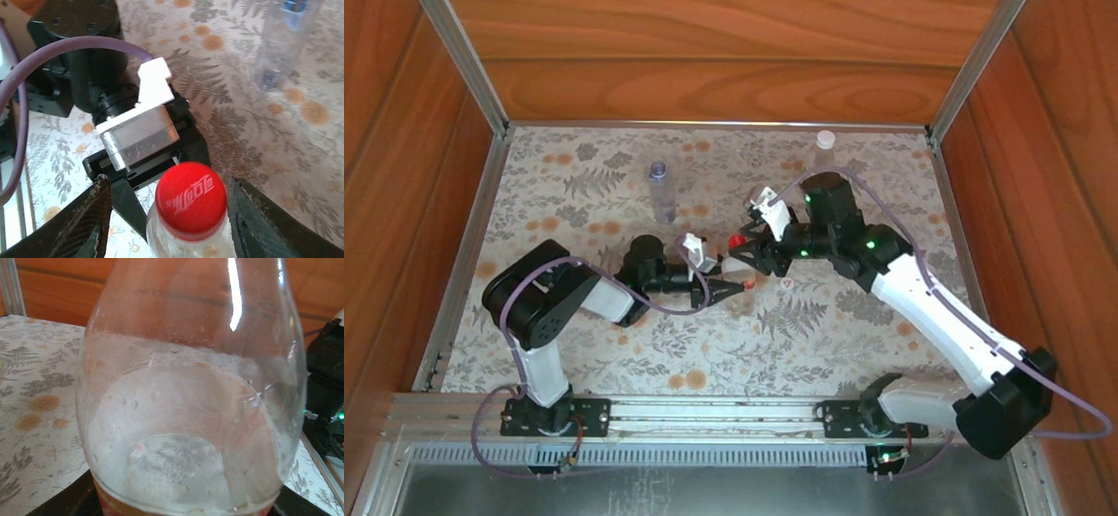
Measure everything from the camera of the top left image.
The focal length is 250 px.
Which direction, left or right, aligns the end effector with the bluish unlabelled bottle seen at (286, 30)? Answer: right
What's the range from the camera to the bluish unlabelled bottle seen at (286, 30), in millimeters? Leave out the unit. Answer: 294
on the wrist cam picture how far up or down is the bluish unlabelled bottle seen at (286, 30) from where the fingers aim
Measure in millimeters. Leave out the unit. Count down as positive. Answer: -23
